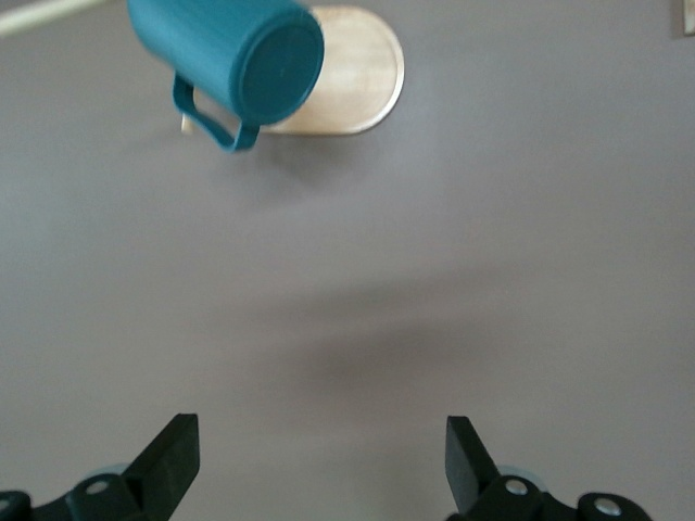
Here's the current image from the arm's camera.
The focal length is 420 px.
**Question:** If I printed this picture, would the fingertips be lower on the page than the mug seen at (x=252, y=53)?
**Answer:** Yes.

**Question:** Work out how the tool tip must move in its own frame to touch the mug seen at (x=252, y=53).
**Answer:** Left by 43 millimetres, up by 171 millimetres, forward by 78 millimetres.

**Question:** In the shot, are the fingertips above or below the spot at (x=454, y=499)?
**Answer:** Above.

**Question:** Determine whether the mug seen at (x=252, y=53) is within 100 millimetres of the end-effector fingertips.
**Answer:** No.

